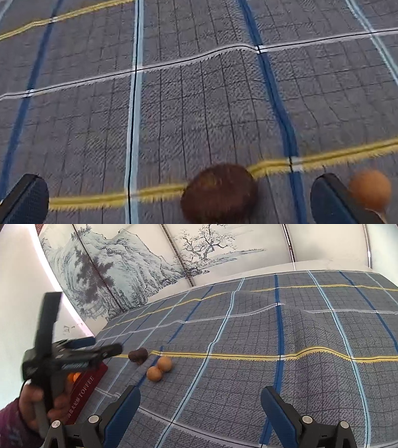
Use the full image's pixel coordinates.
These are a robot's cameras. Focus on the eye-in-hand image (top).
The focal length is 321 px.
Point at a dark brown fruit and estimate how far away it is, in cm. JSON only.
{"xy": [219, 195], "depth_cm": 15.3}
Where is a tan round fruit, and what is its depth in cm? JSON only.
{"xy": [369, 188], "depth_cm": 14.1}
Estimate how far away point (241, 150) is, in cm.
19.2
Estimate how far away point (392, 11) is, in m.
0.249
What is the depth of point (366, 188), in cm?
14.2
